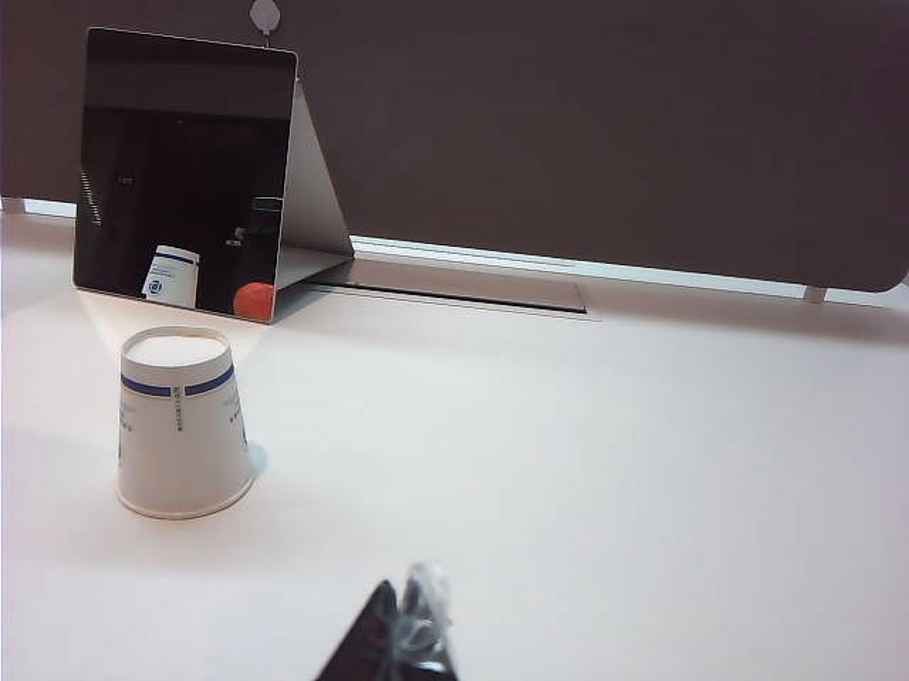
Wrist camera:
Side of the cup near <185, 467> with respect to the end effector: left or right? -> left
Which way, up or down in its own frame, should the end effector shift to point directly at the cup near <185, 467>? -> down
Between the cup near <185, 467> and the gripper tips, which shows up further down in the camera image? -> the gripper tips
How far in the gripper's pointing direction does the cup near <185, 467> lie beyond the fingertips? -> roughly 0.190 metres
